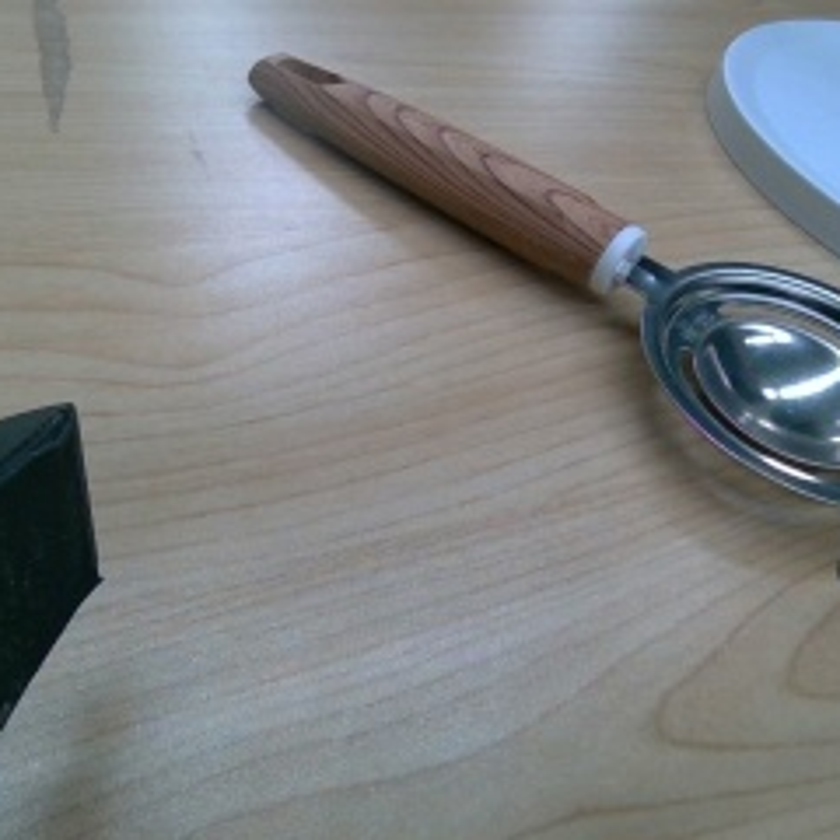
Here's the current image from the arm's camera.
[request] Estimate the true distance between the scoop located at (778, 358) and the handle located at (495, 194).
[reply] 2.9 inches.
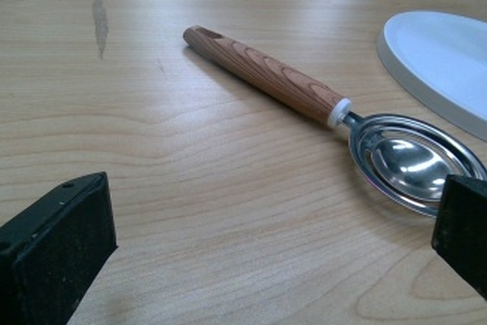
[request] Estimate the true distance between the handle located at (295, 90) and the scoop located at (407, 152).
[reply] 2.7 inches.
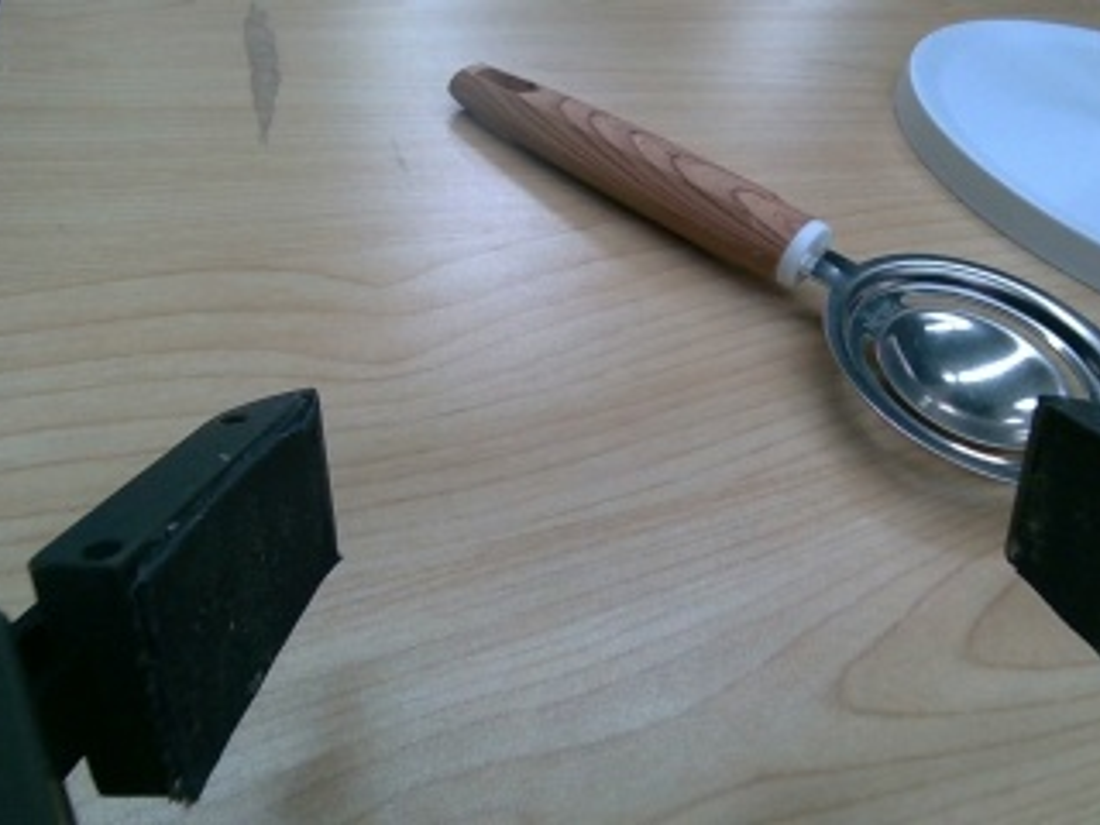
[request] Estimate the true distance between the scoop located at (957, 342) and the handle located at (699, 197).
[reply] 2.7 inches.
